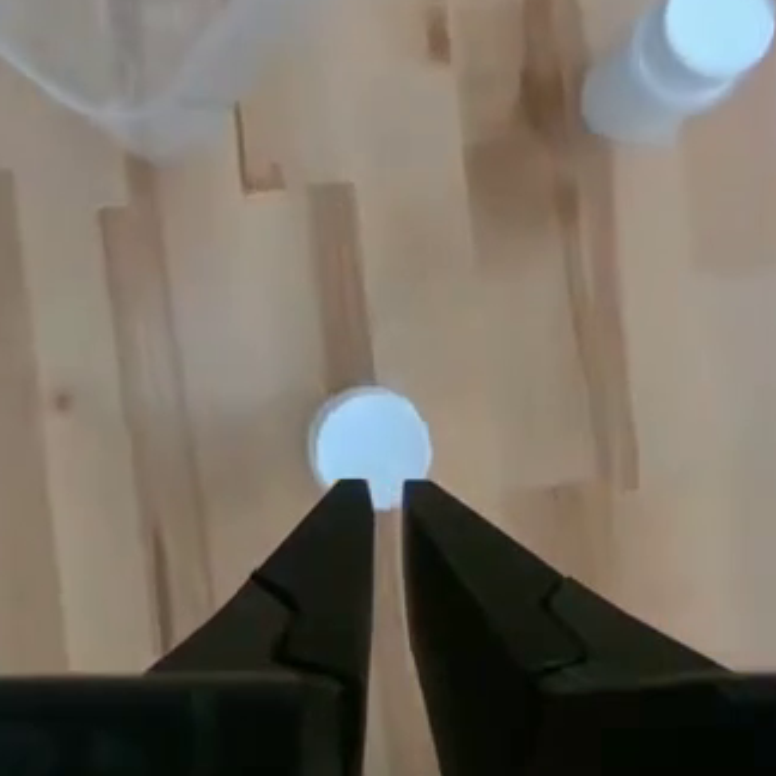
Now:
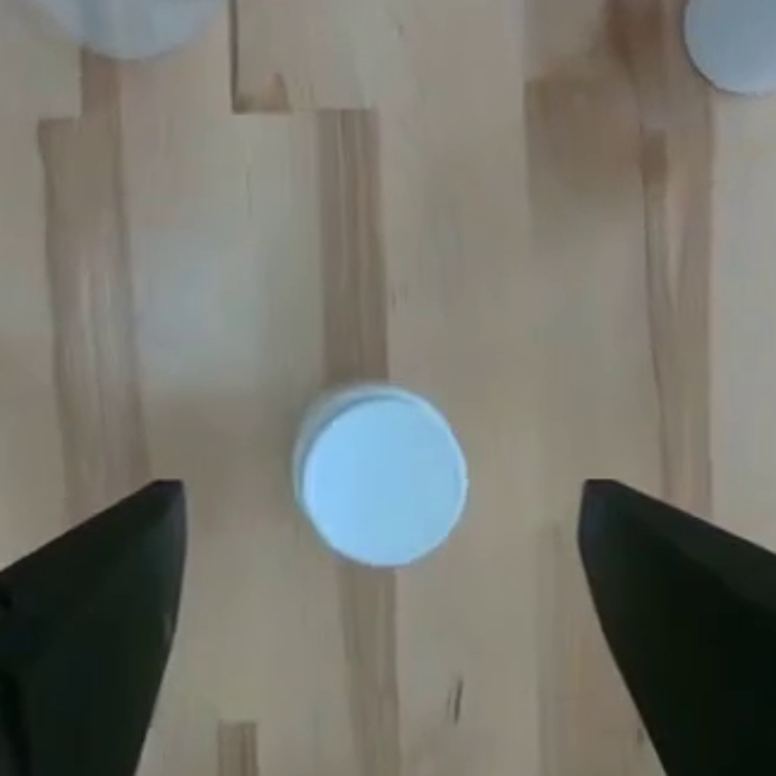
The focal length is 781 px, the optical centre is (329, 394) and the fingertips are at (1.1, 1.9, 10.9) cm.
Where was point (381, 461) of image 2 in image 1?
[370, 438]
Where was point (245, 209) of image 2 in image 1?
[257, 264]
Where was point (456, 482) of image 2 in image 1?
[423, 455]
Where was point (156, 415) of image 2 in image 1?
[201, 425]
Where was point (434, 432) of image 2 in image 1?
[407, 421]
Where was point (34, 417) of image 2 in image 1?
[109, 435]
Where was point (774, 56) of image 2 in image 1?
[644, 120]
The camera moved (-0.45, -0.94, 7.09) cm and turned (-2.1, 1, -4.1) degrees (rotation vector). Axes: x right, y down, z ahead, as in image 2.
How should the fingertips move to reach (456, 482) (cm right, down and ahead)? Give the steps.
In image 1: (423, 455)
Lens distortion: small
With the camera's turn undone = (423, 455) rotated by (2.1, -1, 4.1) degrees = (405, 432)
Parallax in x = 405 - 456 = -51 px
Pixels from centre = 405 - 329 = 76 px
Depth = (focal length * move right - pixels from centre * move ahead) / parallax = (781 * (-0.45) - 76 * 7.09) / (-51) = (-351.45 - 538.84) / (-51) = -890.29 / (-51) = 17.5 cm
Right of the camera = (x - centre x) * depth / focal length = (456 - 329) * 17.5 / 781 = 2.8 cm
Down from the camera = (y - centre y) * depth / focal length = (482 - 394) * 17.5 / 781 = 2.0 cm
Offset = (right, down, depth) - fingertips = (2.8, 2.0, 17.5) - (1.1, 1.9, 10.9) = (1.7, 0.1, 6.6) cm
Between the fingers? no
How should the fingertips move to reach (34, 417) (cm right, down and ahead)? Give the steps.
In image 1: (109, 435)
Lens distortion: small
With the camera's turn undone = (109, 435) rotated by (2.1, -1, 4.1) degrees = (93, 390)
Parallax in x = 93 - 34 = 59 px
Pixels from centre = 93 - 329 = -236 px
Depth = (focal length * move right - pixels from centre * move ahead) / parallax = (781 * (-0.45) - (-236) * 7.09) / 59 = (-351.45 - (-1673.24)) / 59 = 1321.79 / 59 = 22.4 cm
Right of the camera = (x - centre x) * depth / focal length = (34 - 329) * 22.4 / 781 = -8.5 cm
Down from the camera = (y - centre y) * depth / focal length = (417 - 394) * 22.4 / 781 = 0.7 cm
Offset = (right, down, depth) - fingertips = (-8.5, 0.7, 22.4) - (1.1, 1.9, 10.9) = (-9.6, -1.2, 11.5) cm
Between the fingers? no
